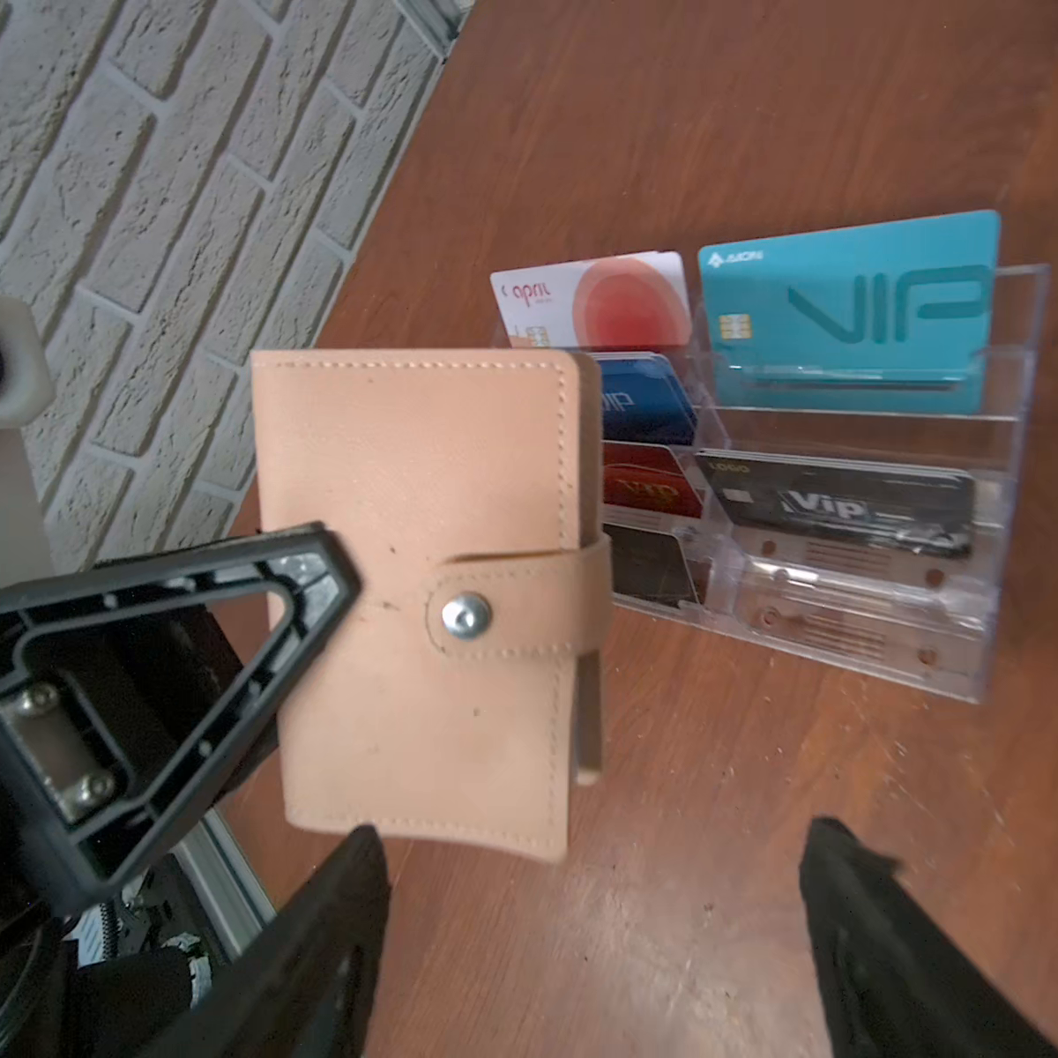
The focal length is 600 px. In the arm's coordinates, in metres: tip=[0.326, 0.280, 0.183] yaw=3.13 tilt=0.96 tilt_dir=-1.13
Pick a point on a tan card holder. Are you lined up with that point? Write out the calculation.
Tan card holder: at (431, 450)
Where the gripper would land if lowered straight down: (821, 791)
Offset right in the picture ~ -0.032 m
Offset up in the picture ~ 0.071 m
Picture right, in the arm's axes = (cos(yaw), sin(yaw)) = (cos(3.13), sin(3.13)) = (-1.000, 0.012)
Picture up, in the arm's axes = (-sin(yaw), cos(yaw)) = (-0.012, -1.000)
Move = offset right * picture right + offset up * picture up = -0.032 * (-1.000, 0.012) + 0.071 * (-0.012, -1.000) = (0.031, -0.071) m
Target = tip + move = (0.326, 0.280) + (0.031, -0.071) = (0.357, 0.209) m
Length of the move = sqrt(0.031**2 + (-0.071)**2) = 0.077 m
Lined up (within 0.02 m)? 0.077 >= 0.02, so no
